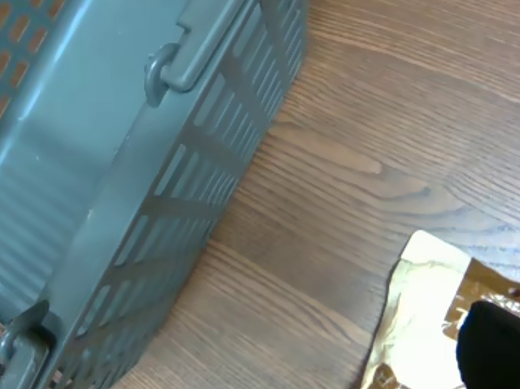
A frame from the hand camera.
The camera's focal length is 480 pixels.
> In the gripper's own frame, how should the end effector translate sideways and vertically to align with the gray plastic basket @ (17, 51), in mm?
The gripper should go 175 mm to the left and 33 mm down.
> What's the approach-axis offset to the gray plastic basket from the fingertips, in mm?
364 mm forward.
